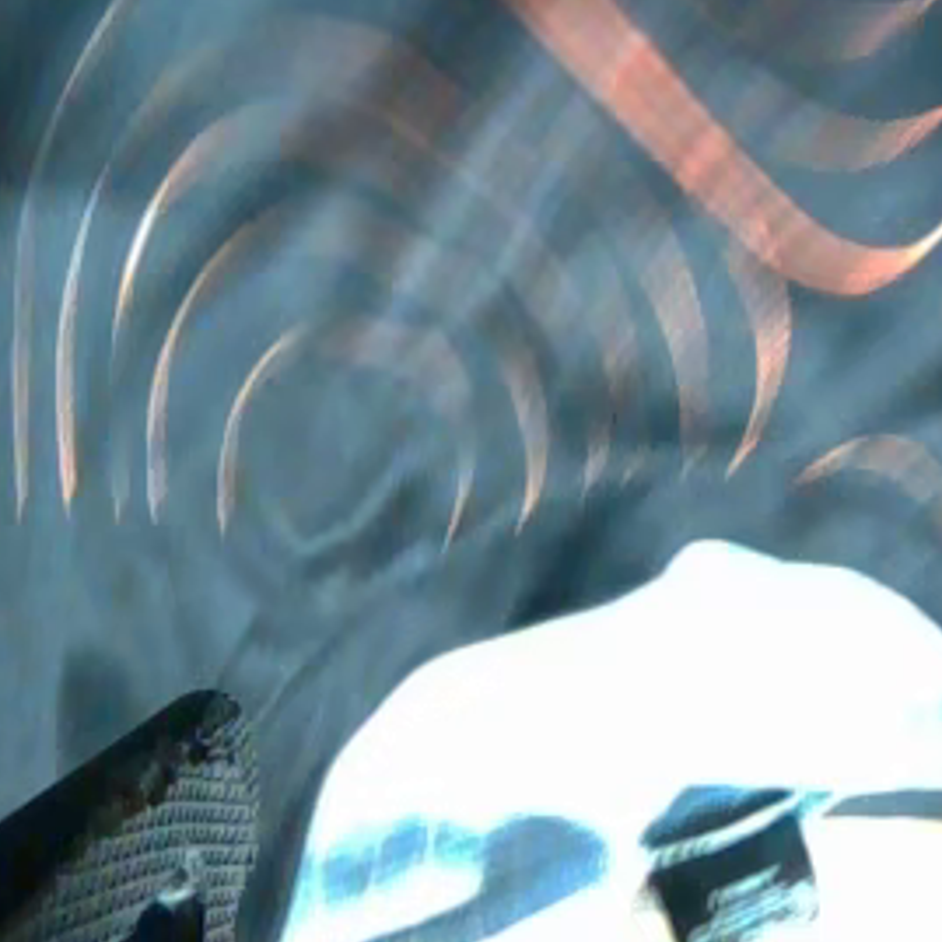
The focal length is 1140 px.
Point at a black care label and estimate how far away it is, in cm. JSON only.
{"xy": [737, 887], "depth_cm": 22.8}
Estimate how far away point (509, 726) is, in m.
0.184
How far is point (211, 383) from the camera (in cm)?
13.7
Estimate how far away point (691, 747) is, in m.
0.200
